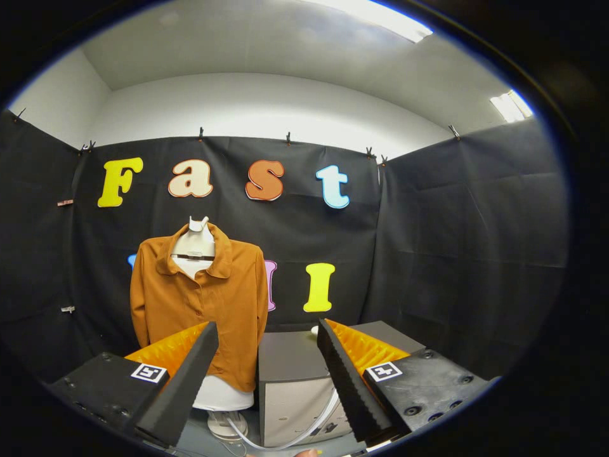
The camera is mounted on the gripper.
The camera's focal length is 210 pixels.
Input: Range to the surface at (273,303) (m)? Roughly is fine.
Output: Approx. 0.98 m
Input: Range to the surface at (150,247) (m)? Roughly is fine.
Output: Approx. 0.49 m
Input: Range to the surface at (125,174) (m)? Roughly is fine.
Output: Approx. 0.77 m
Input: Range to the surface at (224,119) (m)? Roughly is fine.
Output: Approx. 1.01 m
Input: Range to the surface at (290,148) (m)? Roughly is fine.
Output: Approx. 1.09 m
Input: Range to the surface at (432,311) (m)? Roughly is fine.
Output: Approx. 0.76 m
